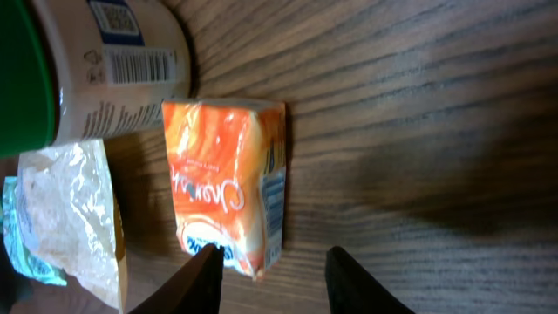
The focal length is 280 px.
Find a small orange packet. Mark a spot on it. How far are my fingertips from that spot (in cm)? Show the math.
Where the fingertips would meet: at (275, 259), depth ~ 9.5 cm
Small orange packet: at (223, 132), depth ~ 10.4 cm
Ahead = object depth - fingertip depth = 10.4 - 9.5 = 0.9 cm
Right of the fingertips ~ -1.9 cm
Down from the fingertips ~ -4.4 cm
Straight-line distance = sqrt(ahead**2 + right**2 + down**2) = sqrt(0.9**2 + (-1.9)**2 + (-4.4)**2) = 4.9 cm
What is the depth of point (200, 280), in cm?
7.2
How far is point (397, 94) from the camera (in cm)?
9.5
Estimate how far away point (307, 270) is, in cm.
13.7
